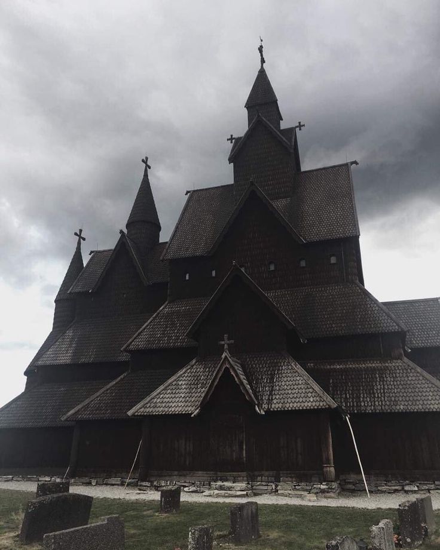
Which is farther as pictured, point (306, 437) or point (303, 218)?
point (303, 218)

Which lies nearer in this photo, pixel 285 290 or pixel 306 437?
pixel 306 437

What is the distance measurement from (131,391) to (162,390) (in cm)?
272

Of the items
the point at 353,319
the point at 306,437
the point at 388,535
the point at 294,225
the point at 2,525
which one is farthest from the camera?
the point at 294,225

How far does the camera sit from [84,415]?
17453 mm

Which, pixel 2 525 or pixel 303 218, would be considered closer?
pixel 2 525

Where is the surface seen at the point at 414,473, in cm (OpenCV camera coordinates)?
(651, 664, 1440)

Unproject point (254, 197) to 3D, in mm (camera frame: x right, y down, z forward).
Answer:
(1750, -3957, 21922)

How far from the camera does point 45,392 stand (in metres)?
21.3

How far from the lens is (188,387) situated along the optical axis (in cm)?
1606

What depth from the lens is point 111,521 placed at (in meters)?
6.54

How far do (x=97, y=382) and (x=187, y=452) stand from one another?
7.65 metres

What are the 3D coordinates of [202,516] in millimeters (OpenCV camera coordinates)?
(-393, 5395, 9594)

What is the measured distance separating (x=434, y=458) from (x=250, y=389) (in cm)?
655

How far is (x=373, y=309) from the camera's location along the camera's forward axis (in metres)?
17.5

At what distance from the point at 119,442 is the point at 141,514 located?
25.6 feet

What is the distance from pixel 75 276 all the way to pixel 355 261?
18.9 meters

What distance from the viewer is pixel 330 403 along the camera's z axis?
1377 centimetres

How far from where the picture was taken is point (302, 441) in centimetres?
1446

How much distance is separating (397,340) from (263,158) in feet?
42.6

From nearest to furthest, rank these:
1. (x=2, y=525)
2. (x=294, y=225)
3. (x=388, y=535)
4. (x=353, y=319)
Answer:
(x=388, y=535)
(x=2, y=525)
(x=353, y=319)
(x=294, y=225)

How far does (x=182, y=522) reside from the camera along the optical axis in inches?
355

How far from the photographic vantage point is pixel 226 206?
24875 millimetres
